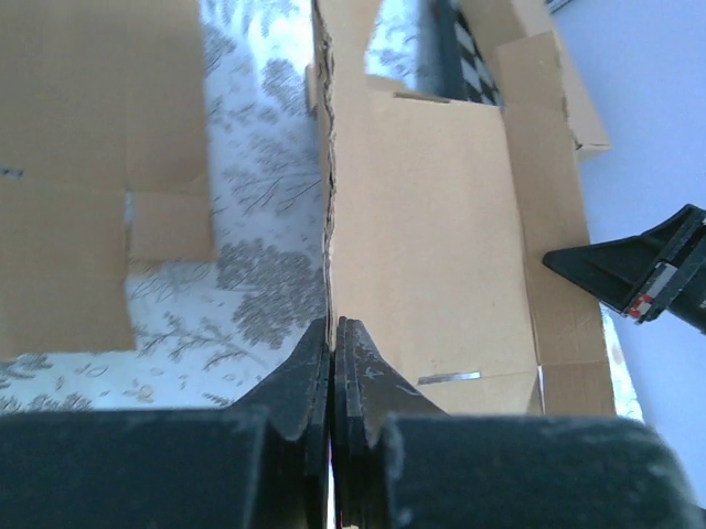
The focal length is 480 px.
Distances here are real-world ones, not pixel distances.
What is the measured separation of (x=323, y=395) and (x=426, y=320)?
0.303 metres

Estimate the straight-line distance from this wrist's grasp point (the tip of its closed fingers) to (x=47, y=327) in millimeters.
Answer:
216

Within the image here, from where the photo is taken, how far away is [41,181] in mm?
293

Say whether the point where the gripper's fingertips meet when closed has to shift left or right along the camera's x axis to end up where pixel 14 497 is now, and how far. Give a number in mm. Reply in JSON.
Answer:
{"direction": "left", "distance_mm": 17}

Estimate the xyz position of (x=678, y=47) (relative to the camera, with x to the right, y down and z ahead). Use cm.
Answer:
(48.1, -32.0, 70.2)

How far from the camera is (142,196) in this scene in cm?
33.0

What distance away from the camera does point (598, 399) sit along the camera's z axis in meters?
0.395

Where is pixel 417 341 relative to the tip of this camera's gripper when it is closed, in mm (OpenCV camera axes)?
(54, 39, 221)

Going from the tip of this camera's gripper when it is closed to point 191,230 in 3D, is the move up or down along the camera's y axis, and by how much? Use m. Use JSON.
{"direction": "up", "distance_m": 0.045}

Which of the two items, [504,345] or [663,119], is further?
[663,119]

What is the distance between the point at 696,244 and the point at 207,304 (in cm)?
37.5

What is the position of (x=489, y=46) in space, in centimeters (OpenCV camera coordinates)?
(18.2, -29.2, 63.8)

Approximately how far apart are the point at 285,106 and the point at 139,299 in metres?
0.233

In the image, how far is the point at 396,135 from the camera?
0.423m

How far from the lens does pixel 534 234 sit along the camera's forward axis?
0.434m

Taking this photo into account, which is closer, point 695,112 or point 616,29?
point 695,112

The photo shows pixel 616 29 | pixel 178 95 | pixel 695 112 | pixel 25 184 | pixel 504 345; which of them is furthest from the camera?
pixel 616 29

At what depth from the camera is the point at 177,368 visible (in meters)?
0.318

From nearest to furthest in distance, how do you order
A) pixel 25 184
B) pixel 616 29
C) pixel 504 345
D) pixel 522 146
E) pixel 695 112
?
pixel 25 184
pixel 504 345
pixel 522 146
pixel 695 112
pixel 616 29

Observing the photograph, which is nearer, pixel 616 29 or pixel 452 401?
pixel 452 401

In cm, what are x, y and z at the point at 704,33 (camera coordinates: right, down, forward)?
(50.0, -32.9, 67.7)

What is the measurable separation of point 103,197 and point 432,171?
0.265 metres

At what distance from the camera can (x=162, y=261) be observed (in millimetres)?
332

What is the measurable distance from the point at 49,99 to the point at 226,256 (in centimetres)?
15.6

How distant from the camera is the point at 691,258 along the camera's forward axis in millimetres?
361

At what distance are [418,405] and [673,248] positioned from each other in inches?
14.97

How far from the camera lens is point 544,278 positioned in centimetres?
42.5
